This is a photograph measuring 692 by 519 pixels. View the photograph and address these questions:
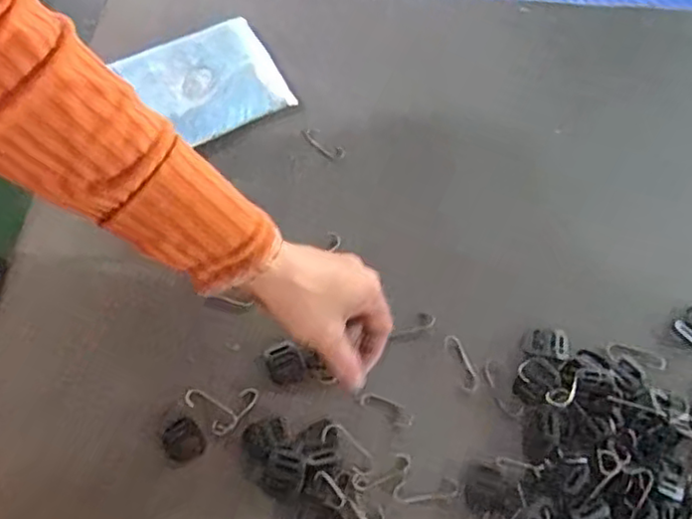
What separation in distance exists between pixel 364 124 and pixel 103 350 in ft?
0.99

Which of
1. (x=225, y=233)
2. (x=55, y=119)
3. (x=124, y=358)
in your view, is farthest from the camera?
(x=124, y=358)

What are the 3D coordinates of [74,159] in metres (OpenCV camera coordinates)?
(-0.136, -0.050, 0.331)

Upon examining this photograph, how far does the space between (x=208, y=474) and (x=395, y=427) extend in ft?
0.44

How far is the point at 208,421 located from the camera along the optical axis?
47.2cm

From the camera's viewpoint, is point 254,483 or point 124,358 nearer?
point 254,483

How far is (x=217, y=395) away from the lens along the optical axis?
1.588 ft

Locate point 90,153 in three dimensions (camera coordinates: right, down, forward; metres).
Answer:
(-0.127, -0.053, 0.331)

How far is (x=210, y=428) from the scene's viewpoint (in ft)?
1.54

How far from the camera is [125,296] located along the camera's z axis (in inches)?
20.33

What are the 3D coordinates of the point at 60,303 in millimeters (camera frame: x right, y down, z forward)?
(-219, 34, 508)

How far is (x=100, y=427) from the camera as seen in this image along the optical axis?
0.47m

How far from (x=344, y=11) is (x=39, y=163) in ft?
1.48

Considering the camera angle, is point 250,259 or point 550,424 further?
point 550,424

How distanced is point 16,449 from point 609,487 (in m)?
0.40

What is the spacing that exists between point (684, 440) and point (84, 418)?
16.70 inches

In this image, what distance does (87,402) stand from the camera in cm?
47.8

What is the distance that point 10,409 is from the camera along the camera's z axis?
18.50 inches

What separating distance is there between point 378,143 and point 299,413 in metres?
0.27

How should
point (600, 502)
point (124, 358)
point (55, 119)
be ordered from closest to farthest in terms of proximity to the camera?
point (55, 119)
point (600, 502)
point (124, 358)

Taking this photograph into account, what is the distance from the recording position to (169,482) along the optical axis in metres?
0.45

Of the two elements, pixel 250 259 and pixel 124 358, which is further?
pixel 124 358

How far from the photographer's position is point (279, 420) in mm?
474
